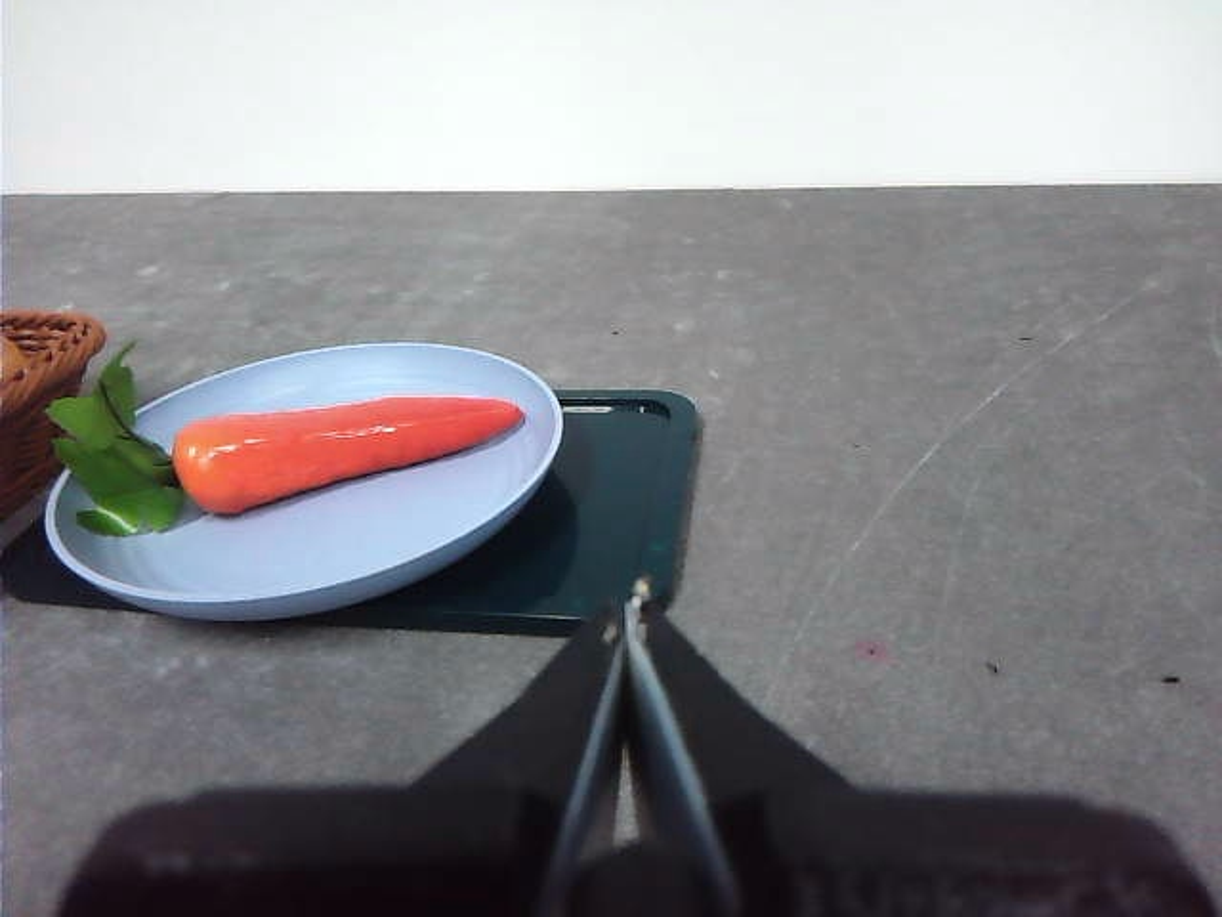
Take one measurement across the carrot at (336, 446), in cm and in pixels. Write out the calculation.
True size: about 13.9 cm
Edges: (177, 473), (521, 415)
Size in the image = sqrt((521 - 177)^2 + (473 - 415)^2) = 349 px
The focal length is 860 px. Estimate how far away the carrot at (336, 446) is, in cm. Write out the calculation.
Distance from the camera = focal length * true size / size in the image = 860 * 13.9 / 349 = 34.3 cm
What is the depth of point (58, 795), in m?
0.26
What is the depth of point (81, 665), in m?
0.30
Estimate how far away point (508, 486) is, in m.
0.36
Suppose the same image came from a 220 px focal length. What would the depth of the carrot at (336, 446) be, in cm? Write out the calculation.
Distance from the camera = focal length * true size / size in the image = 220 * 13.9 / 349 = 8.8 cm
